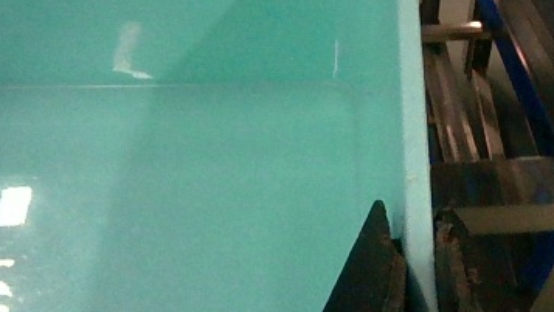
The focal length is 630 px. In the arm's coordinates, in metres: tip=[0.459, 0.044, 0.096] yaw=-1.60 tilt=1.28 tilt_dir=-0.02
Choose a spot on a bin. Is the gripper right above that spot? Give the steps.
Bin: at (176, 143)
Spot straight below the gripper: (412, 214)
Error right in the picture ≈ -0.074 m
Error up in the picture ≈ 0.070 m
Picture right, in the arm's axes = (cos(yaw), sin(yaw)) = (cos(-1.60), sin(-1.60)) = (-0.029, -1.000)
Picture up, in the arm's axes = (-sin(yaw), cos(yaw)) = (1.000, -0.029)
Move = error right × picture right + error up × picture up = -0.074 × (-0.029, -1.000) + 0.070 × (1.000, -0.029) = (0.072, 0.072) m
Target = tip + move = (0.459, 0.044) + (0.072, 0.072) = (0.531, 0.116) m
Length of the move = √(0.072² + 0.072²) = 0.102 m
Lined up (within 0.02 m)? 0.102 ≥ 0.02, so no
